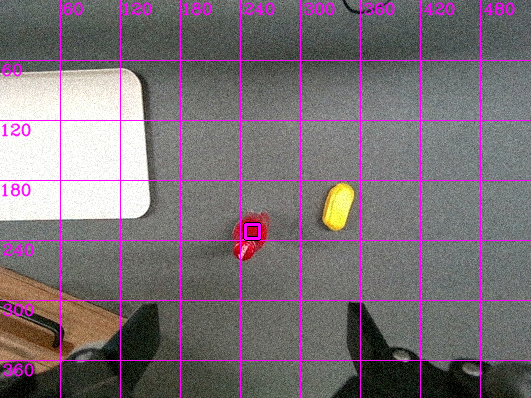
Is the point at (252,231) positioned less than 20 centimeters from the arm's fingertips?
No.
